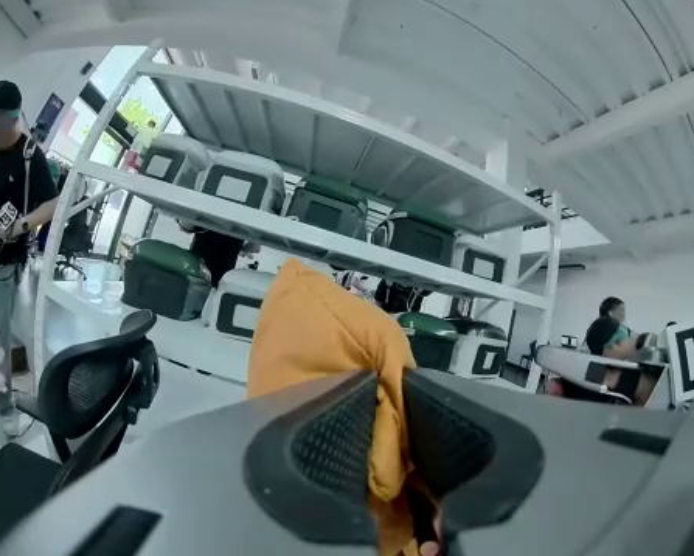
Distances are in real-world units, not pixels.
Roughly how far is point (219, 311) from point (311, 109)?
74.9 cm

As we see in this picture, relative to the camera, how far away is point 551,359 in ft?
0.602

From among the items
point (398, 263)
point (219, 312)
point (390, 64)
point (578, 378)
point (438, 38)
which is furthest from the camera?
point (390, 64)

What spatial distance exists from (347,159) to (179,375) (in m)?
1.212

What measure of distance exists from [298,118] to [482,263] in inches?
39.01

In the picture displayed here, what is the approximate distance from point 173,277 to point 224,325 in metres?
0.247

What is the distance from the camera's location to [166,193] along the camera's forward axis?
1.891ft

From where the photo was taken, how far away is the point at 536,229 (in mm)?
3130

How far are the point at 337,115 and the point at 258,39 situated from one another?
4.077ft

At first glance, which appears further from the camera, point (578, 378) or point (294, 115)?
point (294, 115)

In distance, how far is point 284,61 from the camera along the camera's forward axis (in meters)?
1.132

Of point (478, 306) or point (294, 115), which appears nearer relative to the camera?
point (294, 115)

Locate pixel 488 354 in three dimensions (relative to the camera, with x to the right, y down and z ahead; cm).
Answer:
(62.9, 37.0, 94.2)

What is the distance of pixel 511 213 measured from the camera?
958 millimetres

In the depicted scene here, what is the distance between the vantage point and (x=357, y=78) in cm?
119.9

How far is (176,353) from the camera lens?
0.592m

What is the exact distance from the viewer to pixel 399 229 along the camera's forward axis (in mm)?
806

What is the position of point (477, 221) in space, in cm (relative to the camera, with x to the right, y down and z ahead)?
(73.9, -31.2, 117.4)

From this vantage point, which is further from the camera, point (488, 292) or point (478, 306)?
point (478, 306)

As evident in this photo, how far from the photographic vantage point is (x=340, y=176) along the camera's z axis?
3.767 feet

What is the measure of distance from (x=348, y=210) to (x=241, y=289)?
1.557ft

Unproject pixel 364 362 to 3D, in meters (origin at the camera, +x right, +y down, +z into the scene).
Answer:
(0.008, 0.041, 0.113)

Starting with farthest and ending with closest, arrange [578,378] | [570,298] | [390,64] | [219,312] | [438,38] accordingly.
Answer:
[570,298]
[390,64]
[438,38]
[219,312]
[578,378]
